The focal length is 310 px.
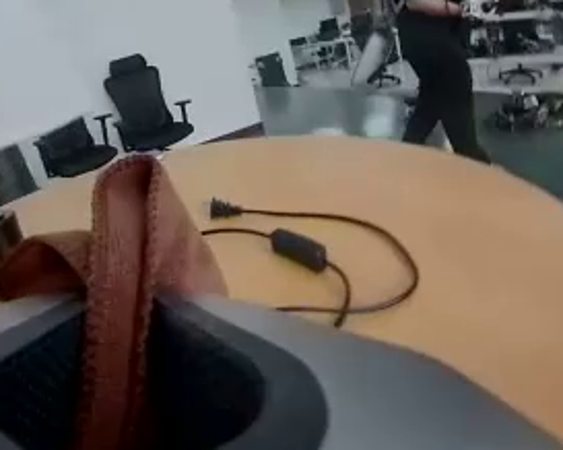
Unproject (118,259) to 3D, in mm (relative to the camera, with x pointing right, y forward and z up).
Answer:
(-50, 92, -13)

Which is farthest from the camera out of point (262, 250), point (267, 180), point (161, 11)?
point (161, 11)

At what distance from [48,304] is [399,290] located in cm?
24.9

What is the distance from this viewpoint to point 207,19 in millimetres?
2340

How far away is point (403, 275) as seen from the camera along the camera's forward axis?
0.283 m

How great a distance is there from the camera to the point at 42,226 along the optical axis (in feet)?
1.432

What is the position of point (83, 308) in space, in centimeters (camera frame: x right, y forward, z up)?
(-5.7, 8.4, -2.9)

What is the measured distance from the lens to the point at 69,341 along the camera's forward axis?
0.254 ft

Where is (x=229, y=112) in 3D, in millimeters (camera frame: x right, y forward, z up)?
(-441, 2871, 1056)

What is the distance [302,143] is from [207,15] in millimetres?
2453

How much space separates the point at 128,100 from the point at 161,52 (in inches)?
20.96

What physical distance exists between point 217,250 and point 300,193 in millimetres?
149

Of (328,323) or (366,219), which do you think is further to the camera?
(366,219)

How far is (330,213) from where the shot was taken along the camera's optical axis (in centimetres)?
37.7

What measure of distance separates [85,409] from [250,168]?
18.96 inches

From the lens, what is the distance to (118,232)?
9.2 centimetres

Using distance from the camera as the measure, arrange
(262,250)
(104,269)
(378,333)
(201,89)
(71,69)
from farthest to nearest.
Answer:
(201,89) > (262,250) > (378,333) > (71,69) > (104,269)

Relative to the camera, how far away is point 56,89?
117 mm

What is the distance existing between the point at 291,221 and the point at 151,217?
286mm

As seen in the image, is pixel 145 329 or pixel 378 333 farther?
pixel 378 333

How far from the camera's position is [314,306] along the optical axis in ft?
0.871

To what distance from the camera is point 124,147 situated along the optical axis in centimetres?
215.0

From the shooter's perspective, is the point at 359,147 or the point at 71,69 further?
the point at 359,147
